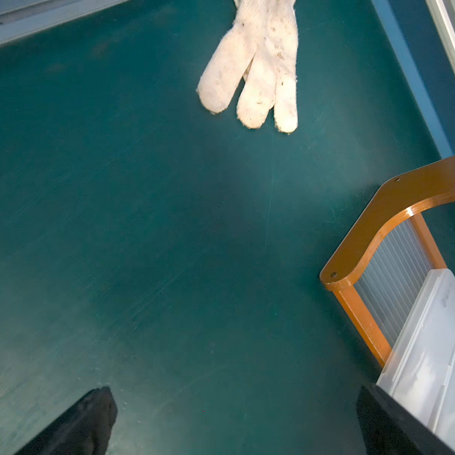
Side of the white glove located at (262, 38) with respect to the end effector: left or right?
Pretty sure it's right.
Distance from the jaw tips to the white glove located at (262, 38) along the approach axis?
The white glove located at (262, 38) is 0.235 m ahead.
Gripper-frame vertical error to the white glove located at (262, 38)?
Estimate: 0.143 m up.
